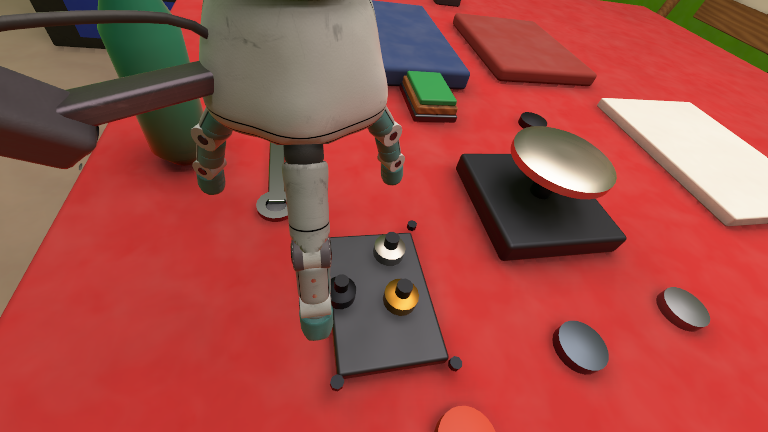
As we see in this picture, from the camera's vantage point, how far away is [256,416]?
9.24 inches

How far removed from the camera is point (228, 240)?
325 millimetres

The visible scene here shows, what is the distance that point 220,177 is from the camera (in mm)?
212

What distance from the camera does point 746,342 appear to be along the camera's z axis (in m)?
0.339

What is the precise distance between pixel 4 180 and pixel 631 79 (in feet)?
6.573

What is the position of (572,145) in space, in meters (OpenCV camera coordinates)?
(0.205, -0.077, 0.370)

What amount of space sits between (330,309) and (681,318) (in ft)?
1.207

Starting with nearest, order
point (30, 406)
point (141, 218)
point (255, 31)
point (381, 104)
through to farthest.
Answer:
point (255, 31), point (381, 104), point (30, 406), point (141, 218)

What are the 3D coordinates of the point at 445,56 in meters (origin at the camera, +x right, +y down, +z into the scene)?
(0.110, -0.284, 0.605)

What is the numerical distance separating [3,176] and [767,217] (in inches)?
81.74

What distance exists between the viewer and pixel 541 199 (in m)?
0.394

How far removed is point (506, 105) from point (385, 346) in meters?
0.488

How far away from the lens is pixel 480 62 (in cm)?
69.9

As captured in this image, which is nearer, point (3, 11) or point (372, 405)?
point (372, 405)

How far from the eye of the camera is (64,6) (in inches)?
68.27

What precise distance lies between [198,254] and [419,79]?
0.401m

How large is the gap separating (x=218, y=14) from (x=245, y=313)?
236 millimetres

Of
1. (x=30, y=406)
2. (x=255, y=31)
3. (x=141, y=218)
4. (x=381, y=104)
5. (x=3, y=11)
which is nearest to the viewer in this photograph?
(x=255, y=31)

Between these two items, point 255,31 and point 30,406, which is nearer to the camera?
point 255,31

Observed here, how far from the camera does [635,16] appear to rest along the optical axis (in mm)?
1167

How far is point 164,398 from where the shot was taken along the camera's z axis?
233 mm

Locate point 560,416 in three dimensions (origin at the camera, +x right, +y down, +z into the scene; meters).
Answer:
(0.138, 0.157, 0.266)

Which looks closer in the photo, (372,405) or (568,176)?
(372,405)
